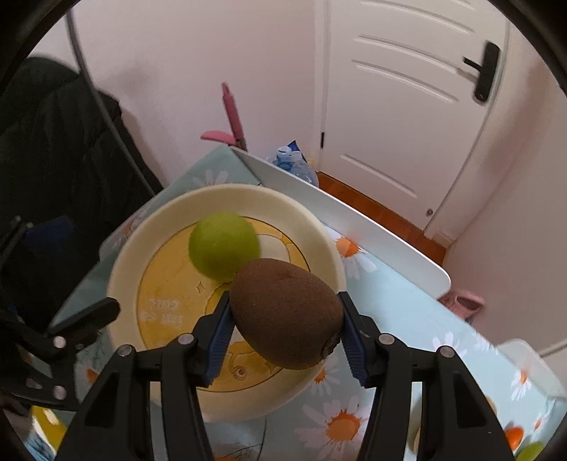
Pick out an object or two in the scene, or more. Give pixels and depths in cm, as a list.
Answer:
- kiwi (285,312): 9.1 cm

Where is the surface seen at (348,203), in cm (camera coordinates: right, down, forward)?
(37.4, -22.4, 120.5)

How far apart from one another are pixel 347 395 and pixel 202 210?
0.210 m

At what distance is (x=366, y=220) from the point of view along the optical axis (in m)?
0.168

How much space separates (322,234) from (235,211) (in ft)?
0.301

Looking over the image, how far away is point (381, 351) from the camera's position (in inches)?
2.72

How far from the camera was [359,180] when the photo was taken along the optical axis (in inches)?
46.91

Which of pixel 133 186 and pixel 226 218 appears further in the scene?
pixel 133 186

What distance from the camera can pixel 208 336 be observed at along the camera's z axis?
77 millimetres

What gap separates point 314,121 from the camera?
1073 mm

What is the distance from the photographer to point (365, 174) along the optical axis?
3.684ft

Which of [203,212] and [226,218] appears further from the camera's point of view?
[203,212]

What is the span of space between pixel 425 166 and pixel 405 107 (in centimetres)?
29.2

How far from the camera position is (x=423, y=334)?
146 millimetres

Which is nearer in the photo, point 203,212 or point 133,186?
point 203,212

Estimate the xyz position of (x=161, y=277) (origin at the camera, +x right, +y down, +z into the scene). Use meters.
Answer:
(-0.115, 0.033, 0.180)

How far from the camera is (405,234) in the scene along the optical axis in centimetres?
107.8

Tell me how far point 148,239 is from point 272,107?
0.853 metres
